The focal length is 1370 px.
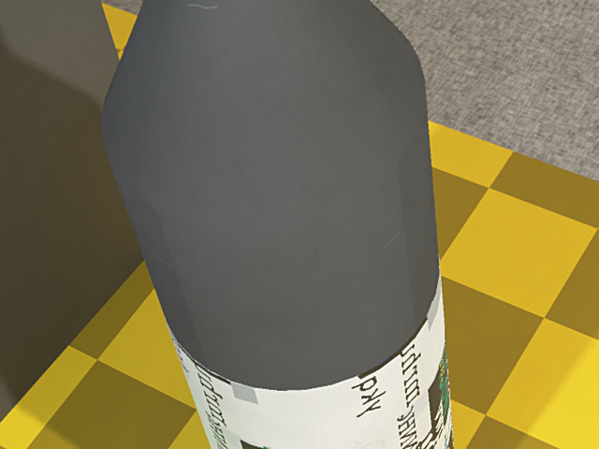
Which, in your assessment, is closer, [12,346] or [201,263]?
[201,263]

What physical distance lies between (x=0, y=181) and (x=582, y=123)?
1.332 metres

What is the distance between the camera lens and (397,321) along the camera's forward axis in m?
0.395

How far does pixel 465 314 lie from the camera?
1.957 feet

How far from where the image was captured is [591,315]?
1.929 feet

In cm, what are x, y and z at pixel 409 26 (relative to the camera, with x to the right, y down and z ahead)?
(15.4, -27.7, 191.8)

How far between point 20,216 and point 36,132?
36mm

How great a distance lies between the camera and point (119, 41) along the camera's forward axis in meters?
0.734

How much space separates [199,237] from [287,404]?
0.080 m

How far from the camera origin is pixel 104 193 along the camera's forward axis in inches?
23.24

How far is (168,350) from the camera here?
605 millimetres

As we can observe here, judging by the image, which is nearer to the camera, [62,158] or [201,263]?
[201,263]

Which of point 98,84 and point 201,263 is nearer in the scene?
point 201,263

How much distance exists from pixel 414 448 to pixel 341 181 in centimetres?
14.4

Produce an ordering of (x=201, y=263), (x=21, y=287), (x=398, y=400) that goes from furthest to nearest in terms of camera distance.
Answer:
1. (x=21, y=287)
2. (x=398, y=400)
3. (x=201, y=263)

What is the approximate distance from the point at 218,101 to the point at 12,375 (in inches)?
11.53

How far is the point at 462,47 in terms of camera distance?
1.880 meters

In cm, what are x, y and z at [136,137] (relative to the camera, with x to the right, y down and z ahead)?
(-4.1, -2.2, 34.7)

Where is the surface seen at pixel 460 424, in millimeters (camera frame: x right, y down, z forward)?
(66, 82, 563)

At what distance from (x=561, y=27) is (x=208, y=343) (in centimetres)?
156.4

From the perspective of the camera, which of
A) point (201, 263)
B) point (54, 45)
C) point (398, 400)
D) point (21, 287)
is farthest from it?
point (21, 287)

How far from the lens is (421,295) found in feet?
1.316

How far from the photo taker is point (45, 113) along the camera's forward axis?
1.757 ft
